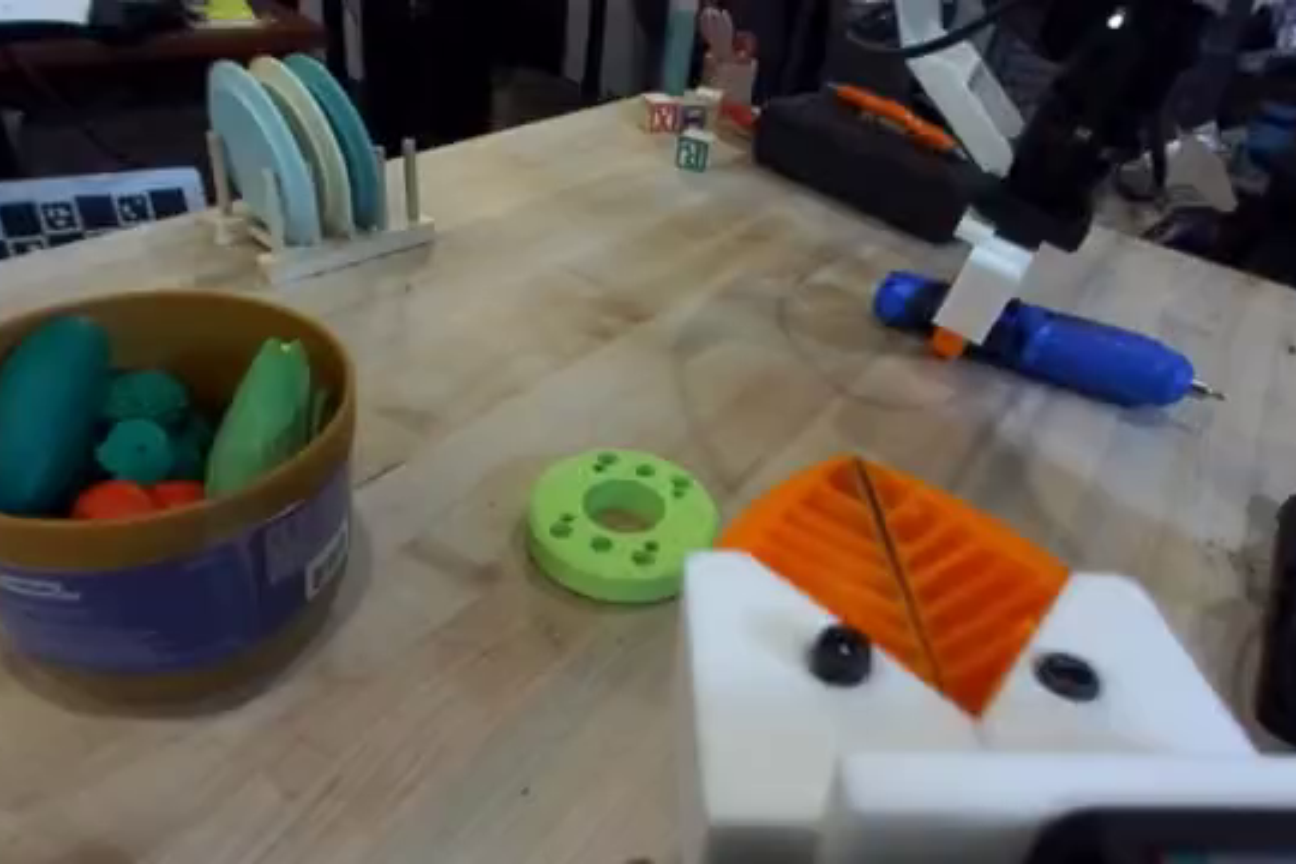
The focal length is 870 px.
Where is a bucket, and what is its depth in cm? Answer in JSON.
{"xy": [162, 603], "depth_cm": 27.0}
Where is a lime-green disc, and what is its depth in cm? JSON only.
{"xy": [620, 507], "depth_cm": 41.9}
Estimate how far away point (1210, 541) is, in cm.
47.3
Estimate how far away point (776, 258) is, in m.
0.703
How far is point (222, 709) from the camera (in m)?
0.313
